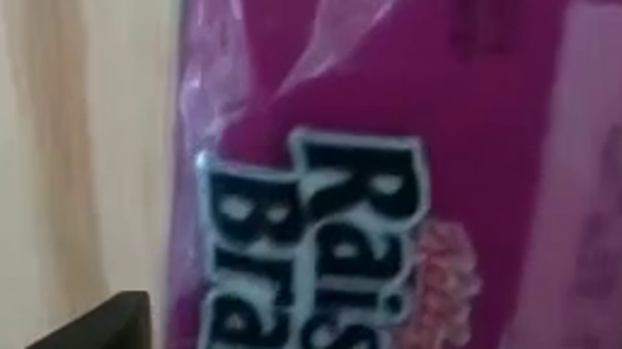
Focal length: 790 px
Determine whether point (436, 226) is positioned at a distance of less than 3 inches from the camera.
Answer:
Yes
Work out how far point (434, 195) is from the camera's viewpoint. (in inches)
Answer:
2.4 inches
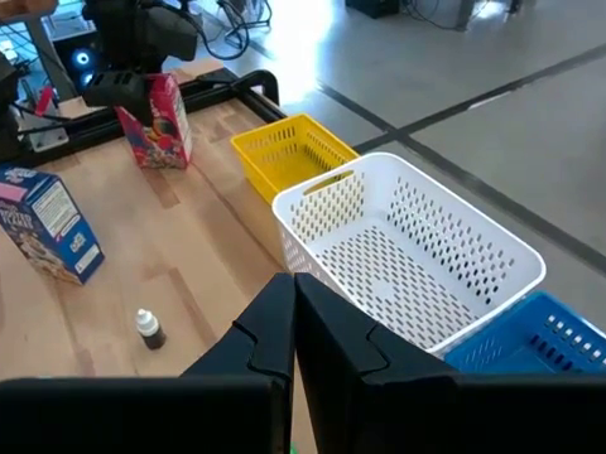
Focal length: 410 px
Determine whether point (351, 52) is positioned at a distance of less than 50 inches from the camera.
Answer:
No
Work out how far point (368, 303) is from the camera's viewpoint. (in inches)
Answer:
15.8 inches
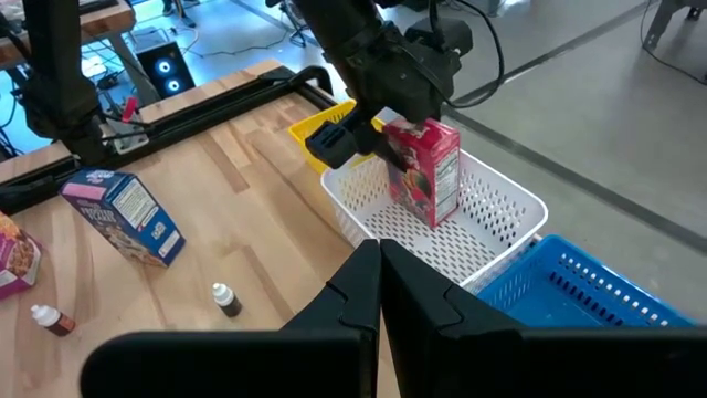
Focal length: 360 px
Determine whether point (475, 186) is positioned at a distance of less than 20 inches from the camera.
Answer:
Yes
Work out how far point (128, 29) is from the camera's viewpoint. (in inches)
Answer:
53.0 inches
